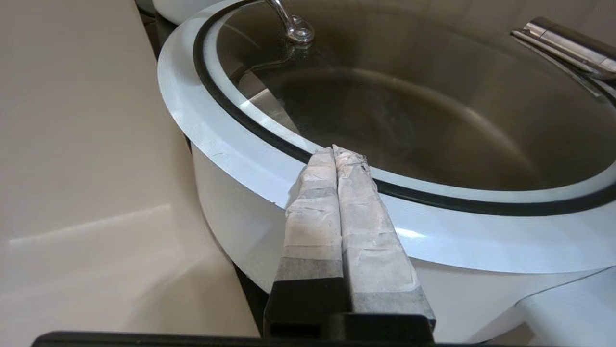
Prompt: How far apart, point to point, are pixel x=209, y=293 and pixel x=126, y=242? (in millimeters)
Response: approximately 73 mm

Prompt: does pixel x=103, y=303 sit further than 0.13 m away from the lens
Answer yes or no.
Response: yes

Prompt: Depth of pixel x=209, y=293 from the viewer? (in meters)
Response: approximately 0.199 m

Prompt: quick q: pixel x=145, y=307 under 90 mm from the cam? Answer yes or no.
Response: no

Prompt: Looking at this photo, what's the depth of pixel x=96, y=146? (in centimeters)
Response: approximately 27.2 cm

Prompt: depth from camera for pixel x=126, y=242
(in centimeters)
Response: approximately 21.8 cm

